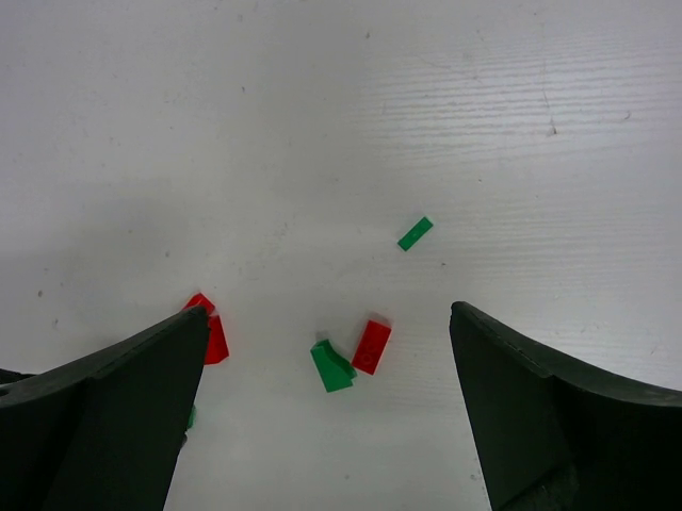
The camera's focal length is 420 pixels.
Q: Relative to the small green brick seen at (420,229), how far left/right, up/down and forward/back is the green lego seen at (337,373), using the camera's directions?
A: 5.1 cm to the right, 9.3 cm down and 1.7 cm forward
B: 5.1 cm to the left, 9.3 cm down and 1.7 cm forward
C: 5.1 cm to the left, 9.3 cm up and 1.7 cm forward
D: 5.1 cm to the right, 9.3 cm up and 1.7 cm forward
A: B
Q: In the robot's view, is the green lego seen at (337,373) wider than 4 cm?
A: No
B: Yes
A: A
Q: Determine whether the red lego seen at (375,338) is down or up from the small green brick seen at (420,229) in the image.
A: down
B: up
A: A
